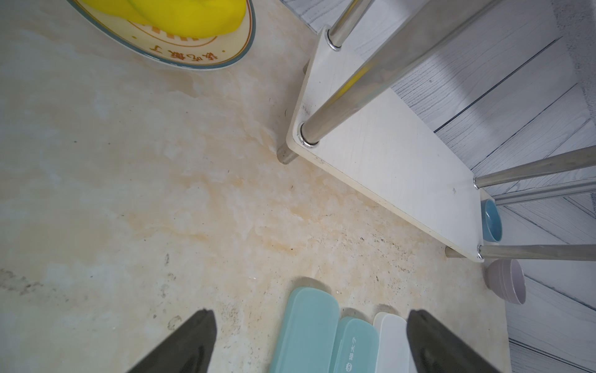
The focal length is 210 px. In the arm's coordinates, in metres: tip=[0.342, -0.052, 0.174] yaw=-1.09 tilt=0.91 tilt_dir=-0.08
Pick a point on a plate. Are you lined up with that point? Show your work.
Plate: at (216, 52)
Where the gripper would land if lowered vertically: (221, 282)
Gap right in the image: about -0.035 m
Gap up in the image: about 0.252 m
Image right, in the arm's axes = (cos(yaw), sin(yaw)) = (cos(-1.09), sin(-1.09)) = (0.462, -0.887)
Image up, in the arm's axes = (-sin(yaw), cos(yaw)) = (0.887, 0.462)
Move = gap right * image right + gap up * image up = -0.035 * (0.462, -0.887) + 0.252 * (0.887, 0.462) = (0.207, 0.147) m
Target = tip + move = (0.342, -0.052) + (0.207, 0.147) = (0.549, 0.095) m
Length of the move = sqrt(0.207^2 + 0.147^2) = 0.254 m
Lined up (within 0.02 m)? 0.254 >= 0.02, so no
